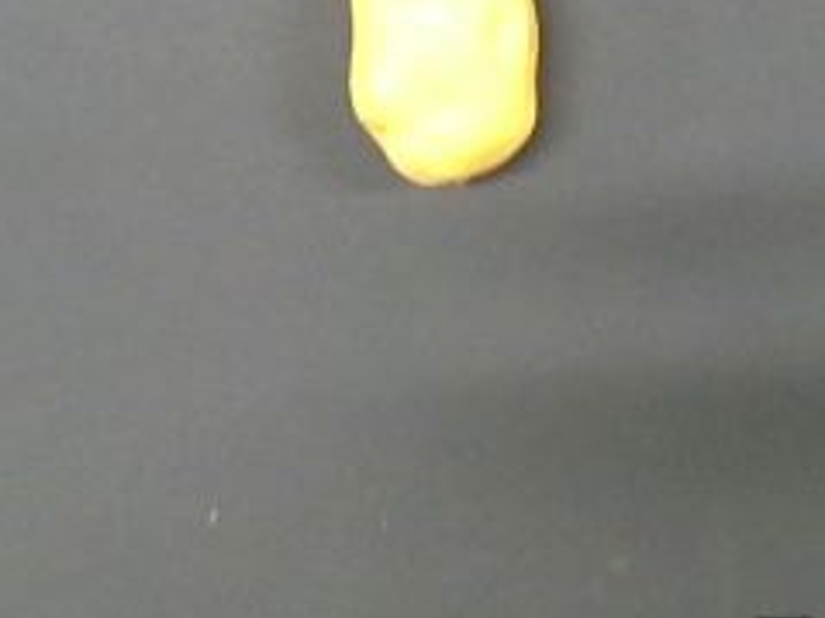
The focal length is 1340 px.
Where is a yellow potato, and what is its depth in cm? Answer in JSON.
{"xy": [447, 36], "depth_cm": 43.1}
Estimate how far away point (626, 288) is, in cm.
50.0
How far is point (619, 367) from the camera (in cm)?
50.6
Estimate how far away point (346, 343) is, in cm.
50.6
